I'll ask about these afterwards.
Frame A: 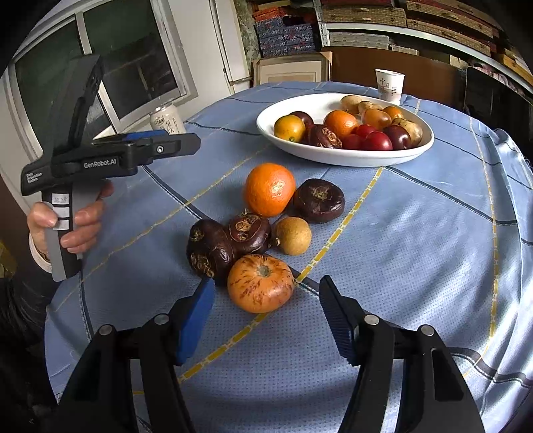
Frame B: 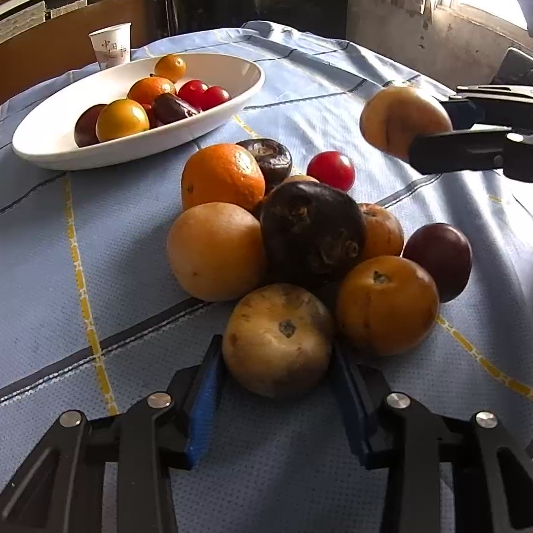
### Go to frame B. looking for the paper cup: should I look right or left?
left

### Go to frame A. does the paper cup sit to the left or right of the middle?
right

